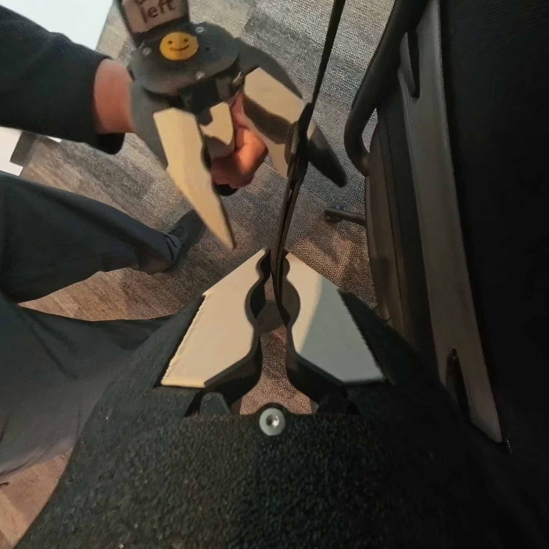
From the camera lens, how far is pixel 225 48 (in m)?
0.159

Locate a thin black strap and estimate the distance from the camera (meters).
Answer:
(298, 139), 0.137 meters

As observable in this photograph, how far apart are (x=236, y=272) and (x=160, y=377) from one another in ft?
0.185

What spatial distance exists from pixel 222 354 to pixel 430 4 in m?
0.349

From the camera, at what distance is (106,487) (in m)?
0.042

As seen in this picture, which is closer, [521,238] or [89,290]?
[521,238]

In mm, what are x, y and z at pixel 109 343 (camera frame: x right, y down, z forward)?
(-287, 119, 399)

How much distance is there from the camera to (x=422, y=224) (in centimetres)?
27.4

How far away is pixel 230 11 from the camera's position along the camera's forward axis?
0.914 metres

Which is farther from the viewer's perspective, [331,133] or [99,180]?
[99,180]

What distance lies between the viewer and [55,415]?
29.8cm

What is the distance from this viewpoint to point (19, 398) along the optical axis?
0.266m

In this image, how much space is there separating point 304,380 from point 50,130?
1.005ft

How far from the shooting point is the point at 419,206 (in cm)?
27.6

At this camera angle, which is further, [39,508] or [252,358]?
[39,508]

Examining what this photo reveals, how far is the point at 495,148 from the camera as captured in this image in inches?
6.47

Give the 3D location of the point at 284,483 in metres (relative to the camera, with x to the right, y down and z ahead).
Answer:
(0.002, 0.039, 0.043)

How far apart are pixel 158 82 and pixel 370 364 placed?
0.201m
